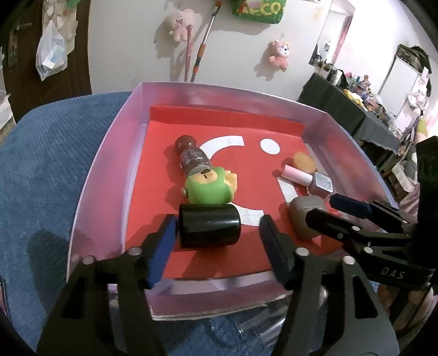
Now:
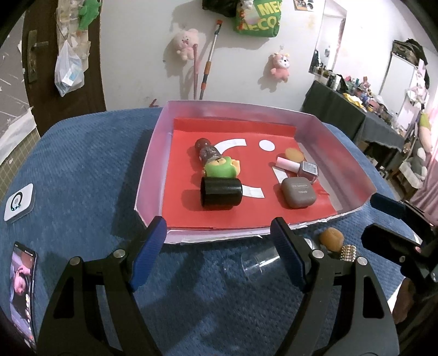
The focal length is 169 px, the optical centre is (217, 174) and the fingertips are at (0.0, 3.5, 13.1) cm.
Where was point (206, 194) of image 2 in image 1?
[186, 232]
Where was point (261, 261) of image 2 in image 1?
[260, 328]
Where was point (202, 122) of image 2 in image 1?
[188, 112]
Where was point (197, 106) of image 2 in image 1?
[181, 91]
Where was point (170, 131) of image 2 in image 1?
[144, 122]
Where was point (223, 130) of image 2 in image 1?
[215, 123]
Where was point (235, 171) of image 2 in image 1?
[230, 191]
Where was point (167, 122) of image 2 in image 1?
[139, 111]
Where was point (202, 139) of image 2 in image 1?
[185, 137]
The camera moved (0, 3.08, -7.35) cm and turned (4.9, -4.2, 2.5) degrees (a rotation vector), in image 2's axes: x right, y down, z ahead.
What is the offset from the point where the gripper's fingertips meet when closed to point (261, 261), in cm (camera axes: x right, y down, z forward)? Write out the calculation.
Same point in image 1: (260, 328)
Lens distortion: too large to triangulate
Estimated depth ≈ 14.2 cm
Right of the camera ≈ 4.2 cm
Down from the camera ≈ 8.2 cm
Offset = (right, down, depth) − fingertips = (4.2, 8.2, 14.2) − (0.0, 3.5, 13.1) = (4.2, 4.7, 1.1) cm
If I closed now, would that point be between the fingertips? no
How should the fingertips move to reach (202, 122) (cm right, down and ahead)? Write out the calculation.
Same point in image 1: (188, 112)
Lens distortion: small
Without the rotation = (188, 112) rotated by (-4.9, 4.2, -2.5) degrees = (199, 129)
Disparity in y = 129 − 122 = 7 px, too small to triangulate
Estimated depth ≈ 30.1 cm
Right of the camera ≈ -2.6 cm
Down from the camera ≈ -9.6 cm
Offset = (right, down, depth) − fingertips = (-2.6, -9.6, 30.1) − (0.0, 3.5, 13.1) = (-2.6, -13.1, 17.0) cm
If I closed now, would that point be between the fingertips? no
